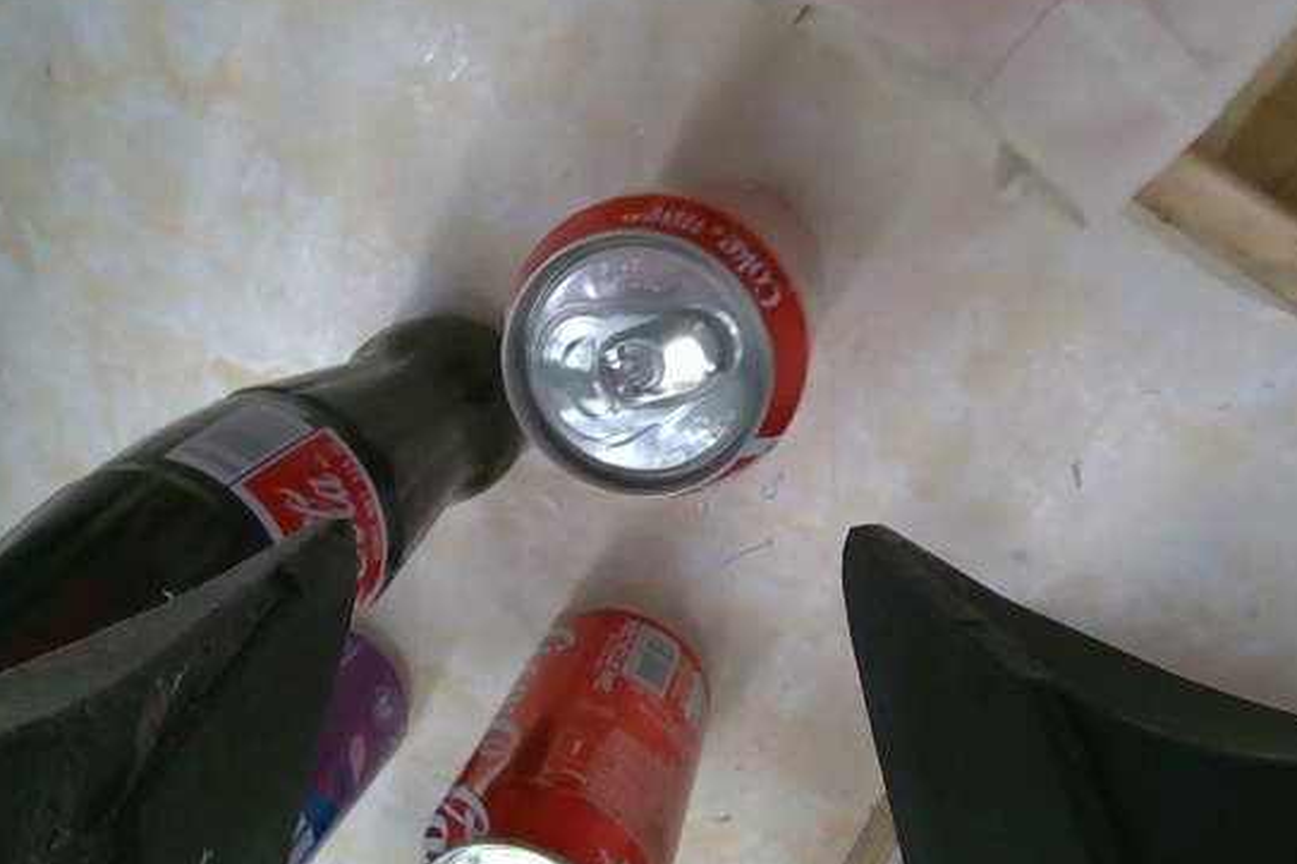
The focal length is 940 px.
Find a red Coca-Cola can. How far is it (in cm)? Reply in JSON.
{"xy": [558, 829], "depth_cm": 22.8}
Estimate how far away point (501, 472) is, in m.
0.31
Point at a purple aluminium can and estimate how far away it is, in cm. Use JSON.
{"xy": [367, 712], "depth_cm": 32.9}
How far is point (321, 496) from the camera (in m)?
0.20
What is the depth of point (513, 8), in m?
0.28
